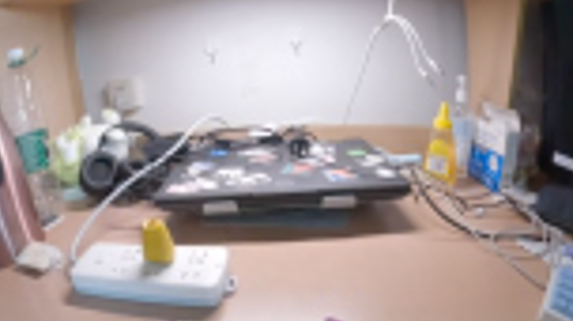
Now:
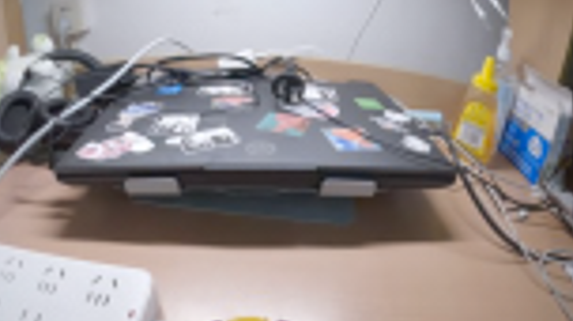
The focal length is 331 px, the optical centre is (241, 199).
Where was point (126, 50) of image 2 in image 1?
[177, 124]
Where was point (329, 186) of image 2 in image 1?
[327, 201]
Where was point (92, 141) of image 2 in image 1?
[174, 184]
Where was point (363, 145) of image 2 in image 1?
[348, 176]
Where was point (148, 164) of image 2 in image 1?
[218, 193]
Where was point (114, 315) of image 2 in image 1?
[208, 267]
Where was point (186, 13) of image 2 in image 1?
[219, 94]
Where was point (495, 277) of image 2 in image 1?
[449, 249]
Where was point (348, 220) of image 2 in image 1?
[343, 225]
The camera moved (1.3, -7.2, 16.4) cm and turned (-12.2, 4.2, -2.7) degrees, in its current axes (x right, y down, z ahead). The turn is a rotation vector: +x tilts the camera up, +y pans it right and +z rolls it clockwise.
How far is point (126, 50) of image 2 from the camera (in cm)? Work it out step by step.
Match in image 1: (177, 124)
Lens distortion: too large to triangulate
Estimated depth ≈ 63.8 cm
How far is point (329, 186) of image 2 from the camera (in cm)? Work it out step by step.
Match in image 1: (327, 201)
Lens distortion: small
Corrected for the turn = (327, 201) rotated by (12.2, -4.2, 2.7) degrees = (304, 134)
Shift in y = 134 − 186 = -52 px
Pixels from centre = 134 − 199 = -65 px
Depth = (focal length × move down − pixels from centre × move ahead) ÷ shift = (331 × (-7.2) − (-65) × 16.4) ÷ (-52) = (-2383.2 − (-1066)) ÷ (-52) = -1317.2 ÷ (-52) = 25.3 cm
